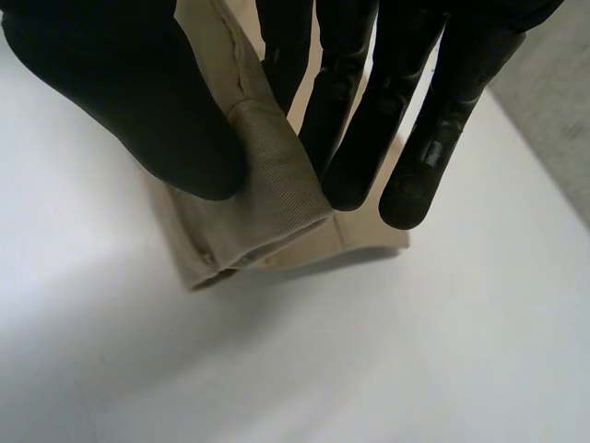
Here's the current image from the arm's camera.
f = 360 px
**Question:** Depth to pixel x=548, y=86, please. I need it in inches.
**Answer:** 25.5

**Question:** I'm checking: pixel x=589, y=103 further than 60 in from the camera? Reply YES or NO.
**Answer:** NO

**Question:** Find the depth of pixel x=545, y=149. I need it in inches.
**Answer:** 26.5

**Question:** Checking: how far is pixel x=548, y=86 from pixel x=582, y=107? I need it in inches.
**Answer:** 2.6

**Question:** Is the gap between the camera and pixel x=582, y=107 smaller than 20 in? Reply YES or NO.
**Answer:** NO

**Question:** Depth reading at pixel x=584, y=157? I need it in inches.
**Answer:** 24.9

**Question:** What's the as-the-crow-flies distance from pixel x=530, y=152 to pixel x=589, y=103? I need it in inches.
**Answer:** 4.5

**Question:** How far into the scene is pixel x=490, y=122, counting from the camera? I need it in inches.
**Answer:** 26.2

